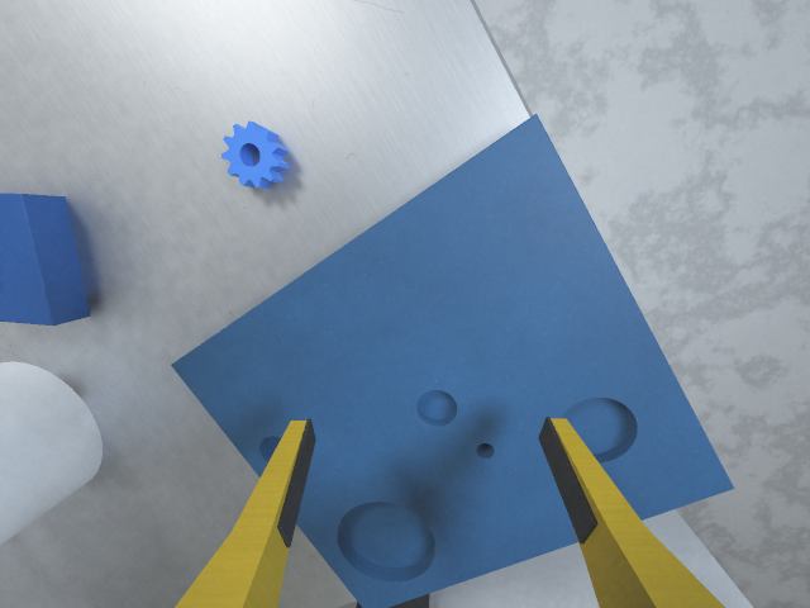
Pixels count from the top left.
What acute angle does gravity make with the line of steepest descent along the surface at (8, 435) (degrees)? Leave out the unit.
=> 0
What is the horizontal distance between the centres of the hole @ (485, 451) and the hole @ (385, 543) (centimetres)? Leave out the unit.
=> 7.7
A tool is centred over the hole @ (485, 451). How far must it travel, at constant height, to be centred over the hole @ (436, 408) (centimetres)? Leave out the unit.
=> 3.0
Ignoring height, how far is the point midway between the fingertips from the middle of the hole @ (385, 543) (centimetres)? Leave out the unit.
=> 9.3
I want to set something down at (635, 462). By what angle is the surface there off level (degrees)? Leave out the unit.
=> 0
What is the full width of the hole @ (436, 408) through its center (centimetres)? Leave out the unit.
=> 1.8
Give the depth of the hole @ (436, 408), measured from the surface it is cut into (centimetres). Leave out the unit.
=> 0.6
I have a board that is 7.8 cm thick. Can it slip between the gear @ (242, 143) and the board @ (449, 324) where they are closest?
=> No.
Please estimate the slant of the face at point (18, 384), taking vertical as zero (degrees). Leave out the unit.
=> 0
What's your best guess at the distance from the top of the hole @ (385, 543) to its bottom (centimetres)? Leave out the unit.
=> 0.8
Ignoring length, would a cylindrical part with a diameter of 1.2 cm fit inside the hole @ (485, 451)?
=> No.
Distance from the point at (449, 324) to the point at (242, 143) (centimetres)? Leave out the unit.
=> 11.4
